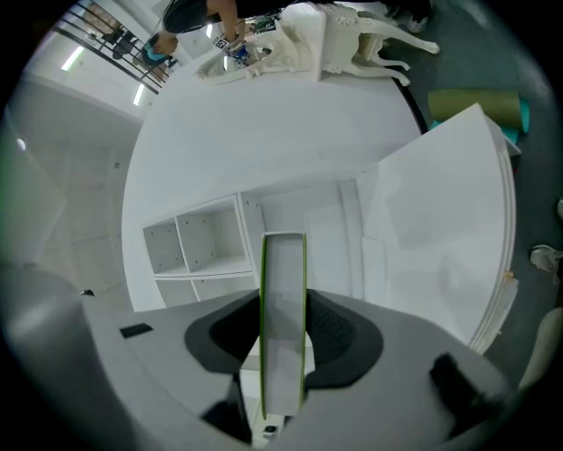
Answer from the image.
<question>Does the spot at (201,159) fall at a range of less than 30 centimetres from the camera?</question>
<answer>No</answer>
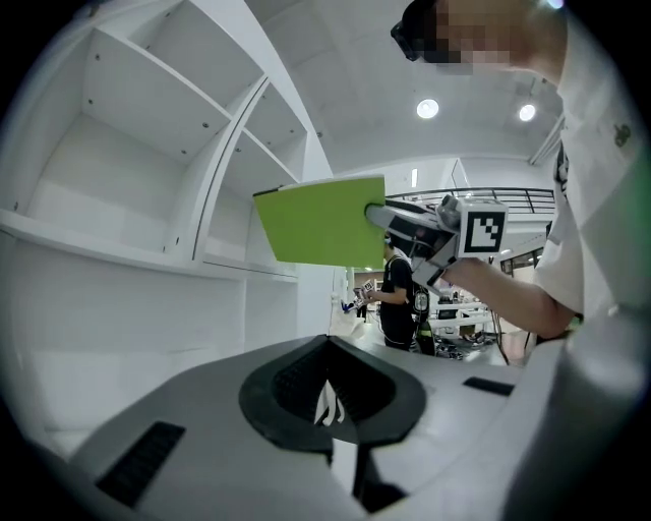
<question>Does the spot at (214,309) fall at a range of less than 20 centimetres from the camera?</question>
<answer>No</answer>
